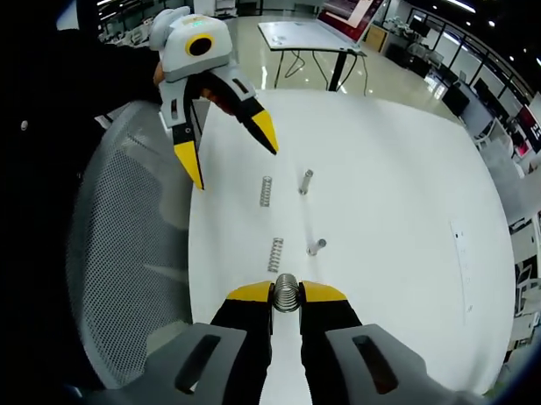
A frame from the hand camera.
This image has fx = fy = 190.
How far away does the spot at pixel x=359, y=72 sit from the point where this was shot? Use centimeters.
It's 205.8 cm away.
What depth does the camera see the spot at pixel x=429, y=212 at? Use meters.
The depth is 0.304 m.
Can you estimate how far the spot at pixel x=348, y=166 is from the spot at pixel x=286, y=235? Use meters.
Around 0.190 m.
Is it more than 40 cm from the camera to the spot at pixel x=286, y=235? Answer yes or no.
no
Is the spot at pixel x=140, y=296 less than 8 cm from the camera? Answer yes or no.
no
